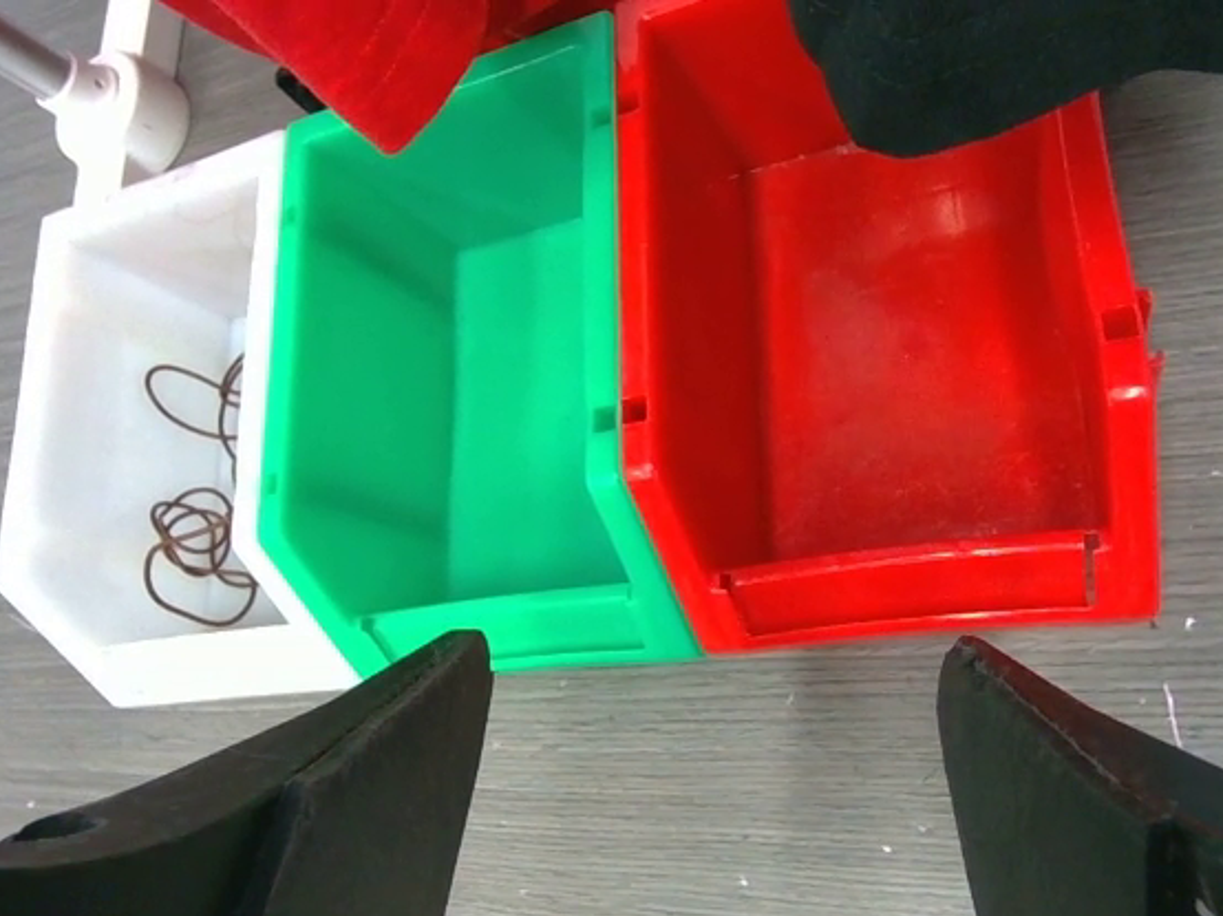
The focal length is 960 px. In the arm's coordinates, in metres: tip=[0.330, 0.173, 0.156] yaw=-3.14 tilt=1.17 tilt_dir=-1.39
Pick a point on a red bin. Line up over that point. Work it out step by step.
Red bin: at (890, 369)
Spot straight below the gripper: (905, 721)
Gap right in the image ≈ 0.003 m
Gap up in the image ≈ 0.106 m
Image right, in the arm's axes = (cos(yaw), sin(yaw)) = (cos(-3.14), sin(-3.14)) = (-1.000, -0.002)
Image up, in the arm's axes = (-sin(yaw), cos(yaw)) = (0.002, -1.000)
Move = gap right * image right + gap up * image up = 0.003 * (-1.000, -0.002) + 0.106 * (0.002, -1.000) = (-0.003, -0.106) m
Goal = tip + move = (0.330, 0.173) + (-0.003, -0.106) = (0.327, 0.067) m
Distance to move = sqrt((-0.003)^2 + (-0.106)^2) = 0.106 m
Lined up to begin with (within 0.02 m)? 0.106 >= 0.02, so no
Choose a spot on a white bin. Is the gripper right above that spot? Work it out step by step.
White bin: at (155, 259)
Spot straight below the gripper: (905, 721)
Gap right in the image ≈ -0.269 m
Gap up in the image ≈ 0.178 m
Image right, in the arm's axes = (cos(yaw), sin(yaw)) = (cos(-3.14), sin(-3.14)) = (-1.000, -0.002)
Image up, in the arm's axes = (-sin(yaw), cos(yaw)) = (0.002, -1.000)
Move = gap right * image right + gap up * image up = -0.269 * (-1.000, -0.002) + 0.178 * (0.002, -1.000) = (0.269, -0.177) m
Goal = tip + move = (0.330, 0.173) + (0.269, -0.177) = (0.599, -0.004) m
Distance to move = sqrt(0.269^2 + (-0.177)^2) = 0.322 m
Lined up (within 0.02 m)? 0.322 >= 0.02, so no
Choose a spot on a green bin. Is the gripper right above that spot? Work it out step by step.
Green bin: at (447, 502)
Spot straight below the gripper: (905, 721)
Gap right in the image ≈ -0.162 m
Gap up in the image ≈ 0.082 m
Image right, in the arm's axes = (cos(yaw), sin(yaw)) = (cos(-3.14), sin(-3.14)) = (-1.000, -0.002)
Image up, in the arm's axes = (-sin(yaw), cos(yaw)) = (0.002, -1.000)
Move = gap right * image right + gap up * image up = -0.162 * (-1.000, -0.002) + 0.082 * (0.002, -1.000) = (0.162, -0.082) m
Goal = tip + move = (0.330, 0.173) + (0.162, -0.082) = (0.492, 0.091) m
Distance to move = sqrt(0.162^2 + (-0.082)^2) = 0.182 m
Lined up (within 0.02 m)? 0.182 >= 0.02, so no
